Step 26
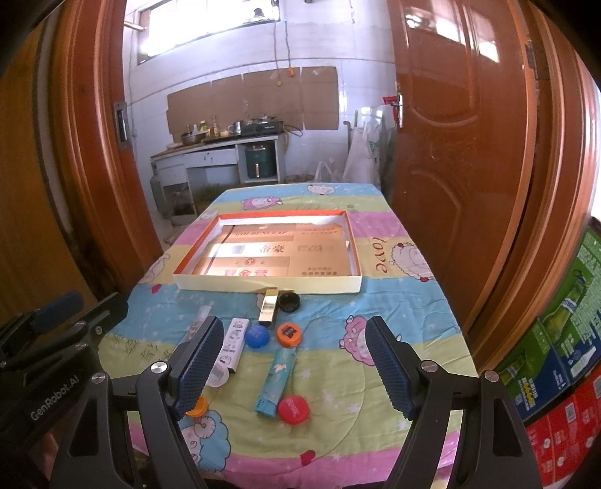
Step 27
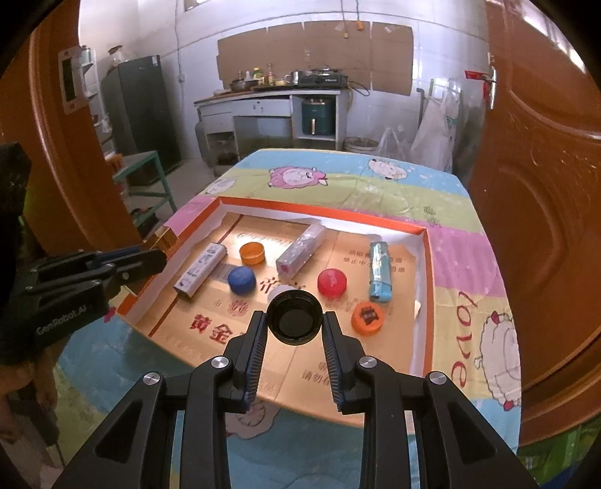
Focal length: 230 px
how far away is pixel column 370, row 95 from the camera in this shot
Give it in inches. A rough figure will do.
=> 57
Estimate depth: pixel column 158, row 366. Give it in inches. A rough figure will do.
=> 7
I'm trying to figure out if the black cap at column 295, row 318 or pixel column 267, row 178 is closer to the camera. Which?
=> black cap at column 295, row 318
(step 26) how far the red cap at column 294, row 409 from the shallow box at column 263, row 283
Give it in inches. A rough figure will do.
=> 7
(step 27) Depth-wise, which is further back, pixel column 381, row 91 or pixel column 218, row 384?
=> pixel column 381, row 91
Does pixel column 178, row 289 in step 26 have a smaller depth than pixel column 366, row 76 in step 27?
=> Yep.
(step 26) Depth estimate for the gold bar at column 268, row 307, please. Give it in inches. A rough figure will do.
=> 12
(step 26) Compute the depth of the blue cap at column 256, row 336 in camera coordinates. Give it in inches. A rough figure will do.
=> 10
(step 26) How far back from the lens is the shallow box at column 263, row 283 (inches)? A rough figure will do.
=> 13
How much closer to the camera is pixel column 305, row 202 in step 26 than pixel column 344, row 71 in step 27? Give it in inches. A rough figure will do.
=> 31
